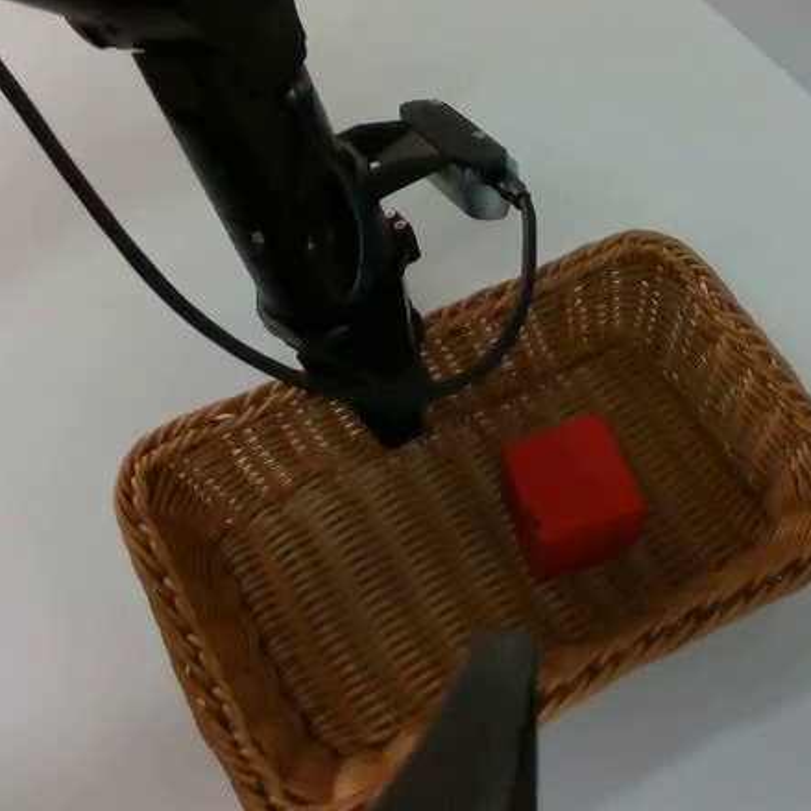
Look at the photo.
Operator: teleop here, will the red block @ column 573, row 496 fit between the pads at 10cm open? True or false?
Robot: true
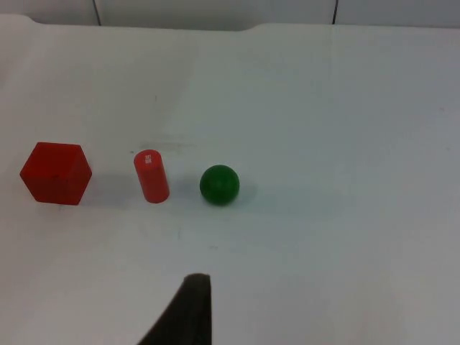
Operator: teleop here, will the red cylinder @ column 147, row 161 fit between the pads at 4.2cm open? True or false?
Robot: true
